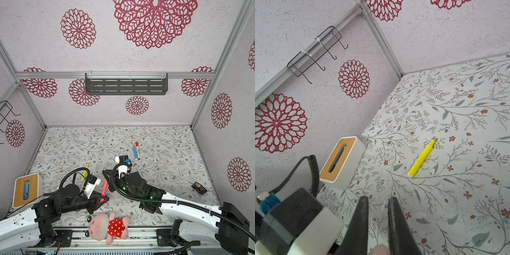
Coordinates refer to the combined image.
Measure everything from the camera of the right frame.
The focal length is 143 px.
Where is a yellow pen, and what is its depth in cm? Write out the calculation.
Position in the image: (422, 159)
Edge pixels: (409, 176), (435, 138)
Span in pixels = sqrt((435 - 409)^2 + (176 - 138)^2) = 46 px
Actual span ≈ 12.3 cm
Distance from the camera = focal length * actual span / span in pixels = 143 * 12.3 / 46 = 38.2 cm
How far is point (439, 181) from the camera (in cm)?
32.9
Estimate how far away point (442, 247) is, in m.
0.256
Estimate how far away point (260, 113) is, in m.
0.499
